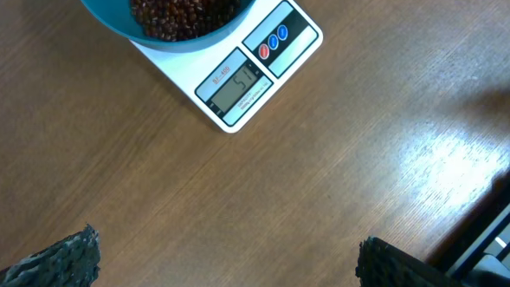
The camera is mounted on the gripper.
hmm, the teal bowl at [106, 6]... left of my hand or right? Left
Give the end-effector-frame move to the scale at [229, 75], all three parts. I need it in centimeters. Left: 0.4 cm; up: 1.2 cm; forward: 23.3 cm
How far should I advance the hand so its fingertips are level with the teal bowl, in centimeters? 21.0 cm
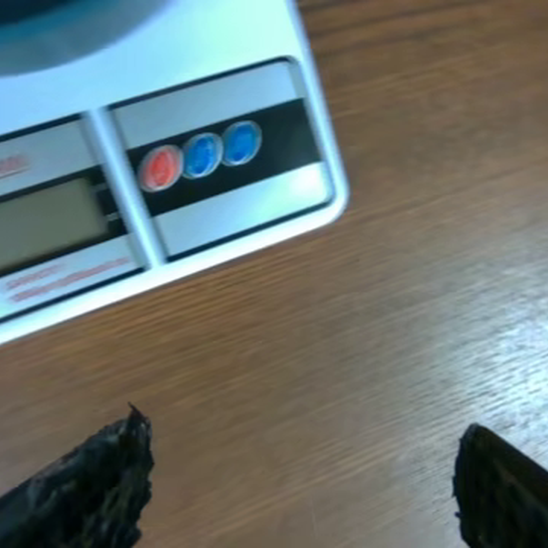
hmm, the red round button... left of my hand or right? Left
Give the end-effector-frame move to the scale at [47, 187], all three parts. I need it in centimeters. Left: 8.6 cm; up: 2.7 cm; forward: 8.7 cm
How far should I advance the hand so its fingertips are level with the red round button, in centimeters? 9.8 cm
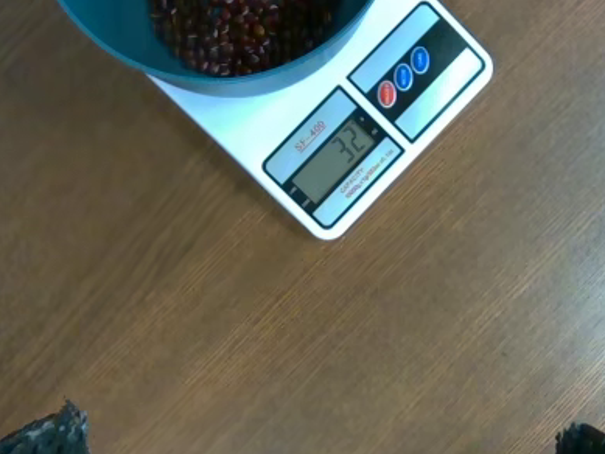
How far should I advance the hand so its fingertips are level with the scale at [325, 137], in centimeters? 23.3 cm
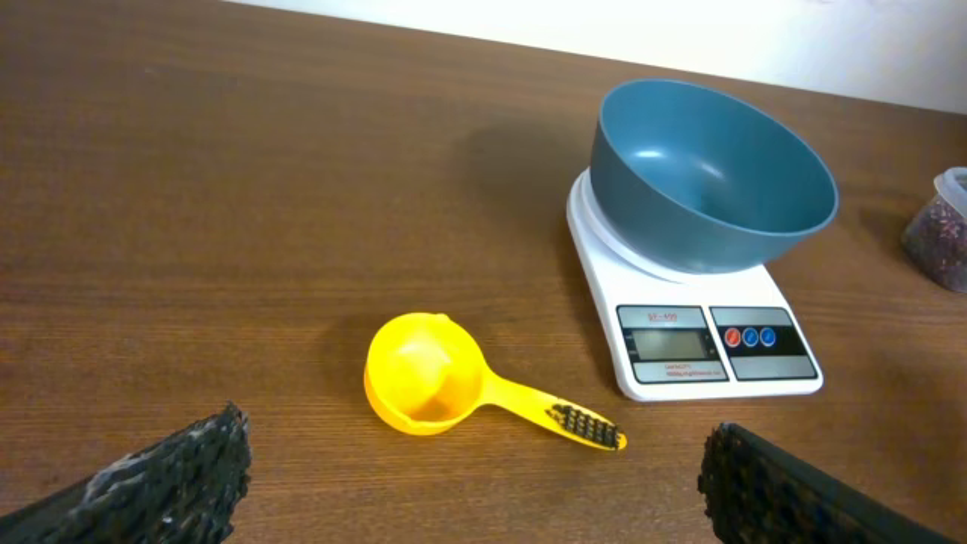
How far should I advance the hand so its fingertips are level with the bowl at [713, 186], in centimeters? 32.5 cm
